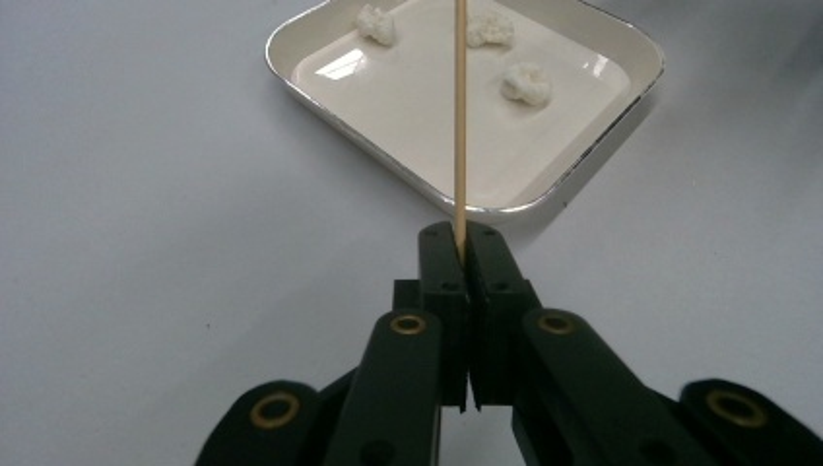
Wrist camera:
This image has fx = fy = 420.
Quick check: width of the lumps? Measure in cm. Leave out the unit.
=> 2.2
Say the depth of the lumps. Measure in cm. Leave out the unit.
=> 19.4
what's the real distance the tray @ column 408, row 175 to the lumps @ column 526, row 82
Measure in cm. Leave out the unit.
=> 8.0
